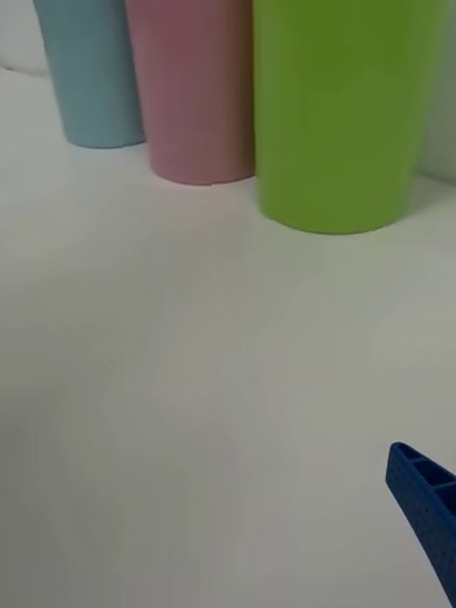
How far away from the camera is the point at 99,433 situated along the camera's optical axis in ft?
1.086

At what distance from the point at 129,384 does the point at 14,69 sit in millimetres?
904

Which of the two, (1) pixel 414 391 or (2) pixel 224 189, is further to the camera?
(2) pixel 224 189

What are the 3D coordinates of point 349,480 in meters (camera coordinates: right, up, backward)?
(0.067, -0.098, -0.303)

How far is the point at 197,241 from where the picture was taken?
1.653 ft

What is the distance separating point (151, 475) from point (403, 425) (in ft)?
0.503

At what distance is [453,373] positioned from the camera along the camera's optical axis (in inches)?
14.39

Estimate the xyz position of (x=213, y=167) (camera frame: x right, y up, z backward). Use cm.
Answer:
(-1.6, 14.7, -58.4)

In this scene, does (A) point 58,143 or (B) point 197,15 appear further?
(A) point 58,143

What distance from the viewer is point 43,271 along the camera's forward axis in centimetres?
47.4

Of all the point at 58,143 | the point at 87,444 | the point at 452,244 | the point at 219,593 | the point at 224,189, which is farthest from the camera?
the point at 58,143

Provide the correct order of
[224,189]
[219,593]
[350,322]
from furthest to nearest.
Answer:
1. [224,189]
2. [350,322]
3. [219,593]

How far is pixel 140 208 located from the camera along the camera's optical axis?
560 mm

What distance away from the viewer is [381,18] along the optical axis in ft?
1.285

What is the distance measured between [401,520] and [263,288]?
0.212 meters

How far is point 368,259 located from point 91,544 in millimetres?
319

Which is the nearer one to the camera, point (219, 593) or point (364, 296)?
point (219, 593)

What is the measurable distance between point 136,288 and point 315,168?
0.602 feet

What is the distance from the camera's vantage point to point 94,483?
30.3cm

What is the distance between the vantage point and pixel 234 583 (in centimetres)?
25.9

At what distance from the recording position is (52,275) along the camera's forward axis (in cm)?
46.8

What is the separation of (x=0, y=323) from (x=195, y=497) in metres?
0.223

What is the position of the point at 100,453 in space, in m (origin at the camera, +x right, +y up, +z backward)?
(-0.077, -0.090, -0.320)
